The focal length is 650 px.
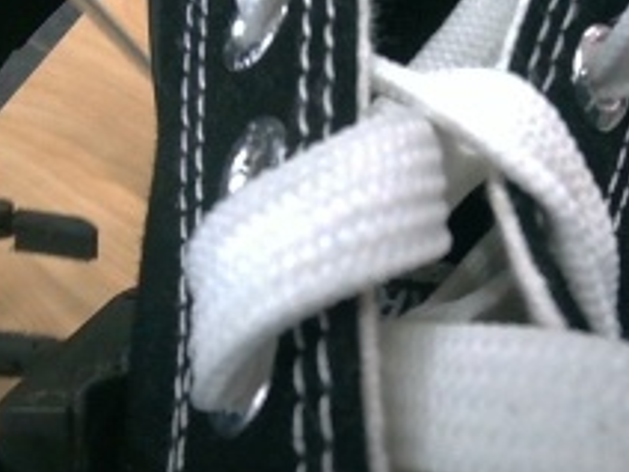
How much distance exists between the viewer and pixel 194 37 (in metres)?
0.065

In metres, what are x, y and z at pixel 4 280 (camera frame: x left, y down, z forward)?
(0.216, 0.032, 0.484)

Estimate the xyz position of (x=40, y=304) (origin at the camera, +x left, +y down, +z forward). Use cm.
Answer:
(18.4, 4.7, 46.4)

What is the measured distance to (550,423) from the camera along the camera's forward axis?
0.047m

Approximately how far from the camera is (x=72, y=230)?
1.152 feet

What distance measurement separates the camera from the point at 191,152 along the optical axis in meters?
0.064

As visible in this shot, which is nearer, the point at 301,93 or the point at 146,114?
the point at 301,93

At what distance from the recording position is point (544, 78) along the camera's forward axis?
0.062m

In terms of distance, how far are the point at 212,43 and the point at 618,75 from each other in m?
0.041

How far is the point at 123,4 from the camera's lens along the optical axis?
55.4 cm

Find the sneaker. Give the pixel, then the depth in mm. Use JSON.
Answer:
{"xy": [396, 212], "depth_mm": 52}

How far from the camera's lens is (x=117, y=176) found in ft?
1.587

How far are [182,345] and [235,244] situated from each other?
0.013 m

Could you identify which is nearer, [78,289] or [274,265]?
[274,265]

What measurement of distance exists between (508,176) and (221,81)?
28 mm

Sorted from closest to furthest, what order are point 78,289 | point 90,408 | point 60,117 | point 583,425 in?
point 583,425 → point 90,408 → point 78,289 → point 60,117

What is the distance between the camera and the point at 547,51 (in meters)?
0.062
